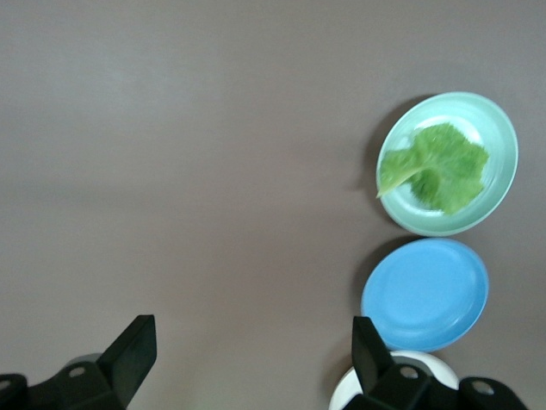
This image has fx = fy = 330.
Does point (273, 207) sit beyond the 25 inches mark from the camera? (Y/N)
N

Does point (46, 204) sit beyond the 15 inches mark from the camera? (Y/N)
Y

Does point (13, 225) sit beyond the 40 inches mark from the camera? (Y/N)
N

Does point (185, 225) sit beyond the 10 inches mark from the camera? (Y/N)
Y

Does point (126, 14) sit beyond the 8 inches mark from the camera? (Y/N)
Y

